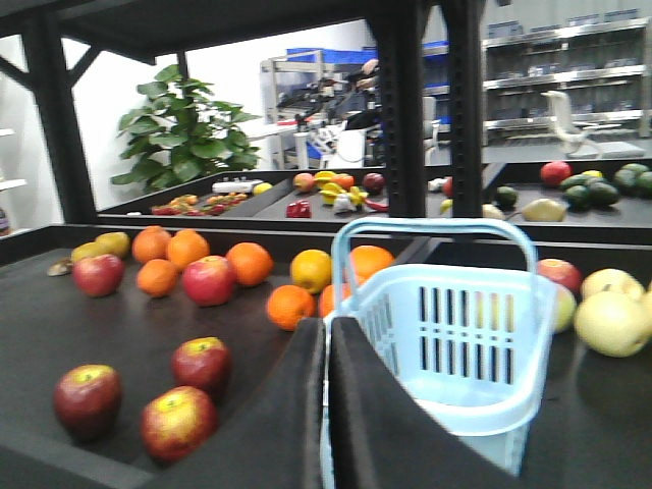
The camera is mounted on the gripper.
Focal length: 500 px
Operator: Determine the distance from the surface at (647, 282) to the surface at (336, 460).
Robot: about 89.7 cm
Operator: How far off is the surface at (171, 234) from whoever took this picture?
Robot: about 128.6 cm
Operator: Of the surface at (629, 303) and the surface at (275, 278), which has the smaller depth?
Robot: the surface at (629, 303)
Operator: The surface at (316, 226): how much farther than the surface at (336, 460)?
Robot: about 111.6 cm
